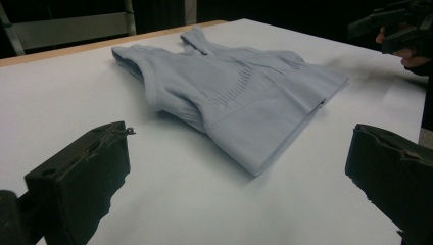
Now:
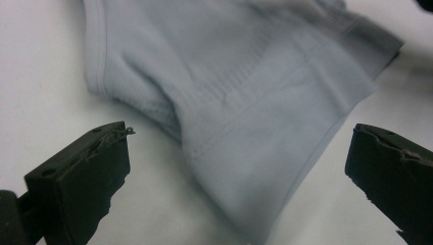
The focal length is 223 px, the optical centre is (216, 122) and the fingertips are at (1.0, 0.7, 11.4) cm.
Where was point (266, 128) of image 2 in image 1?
[253, 118]
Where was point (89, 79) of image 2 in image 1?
[148, 100]
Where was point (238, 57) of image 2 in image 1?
[231, 85]
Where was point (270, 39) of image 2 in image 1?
[250, 76]
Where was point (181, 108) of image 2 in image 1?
[201, 105]
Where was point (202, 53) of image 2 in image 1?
[210, 85]
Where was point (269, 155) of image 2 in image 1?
[258, 132]
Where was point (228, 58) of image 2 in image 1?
[225, 86]
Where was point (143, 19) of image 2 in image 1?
[174, 72]
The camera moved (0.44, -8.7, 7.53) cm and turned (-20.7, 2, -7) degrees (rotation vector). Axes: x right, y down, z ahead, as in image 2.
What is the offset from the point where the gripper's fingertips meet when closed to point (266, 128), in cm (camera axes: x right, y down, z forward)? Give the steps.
Match in image 1: (253, 118)
Lens distortion: small
Corrected for the turn = (253, 118) rotated by (20.7, -2, 7) degrees = (253, 38)
Disparity in y = 38 - 128 = -90 px
Pixels from centre = 38 - 122 = -84 px
Depth = (focal length × move down - pixels from centre × move ahead) / disparity = (223 × (-8.7) - (-84) × 7.53) / (-90) = (-1940.1 - (-632.52)) / (-90) = -1307.58 / (-90) = 14.5 cm
Right of the camera = (x - centre x) × depth / focal length = (266 - 216) × 14.5 / 223 = 3.3 cm
Down from the camera = (y - centre y) × depth / focal length = (128 - 122) × 14.5 / 223 = 0.4 cm
Offset = (right, down, depth) - fingertips = (3.3, 0.4, 14.5) - (1.0, 0.7, 11.4) = (2.3, -0.3, 3.1) cm
Between the fingers? no
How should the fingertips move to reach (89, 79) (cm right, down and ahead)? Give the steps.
Match in image 1: (148, 100)
Lens distortion: small
Corrected for the turn = (148, 100) rotated by (20.7, -2, 7) degrees = (140, 1)
Disparity in y = 1 - 79 = -78 px
Pixels from centre = 1 - 122 = -121 px
Depth = (focal length × move down - pixels from centre × move ahead) / disparity = (223 × (-8.7) - (-121) × 7.53) / (-78) = (-1940.1 - (-911.13)) / (-78) = -1028.97 / (-78) = 13.2 cm
Right of the camera = (x - centre x) × depth / focal length = (89 - 216) × 13.2 / 223 = -7.5 cm
Down from the camera = (y - centre y) × depth / focal length = (79 - 122) × 13.2 / 223 = -2.5 cm
Offset = (right, down, depth) - fingertips = (-7.5, -2.5, 13.2) - (1.0, 0.7, 11.4) = (-8.5, -3.2, 1.8) cm
Between the fingers? no
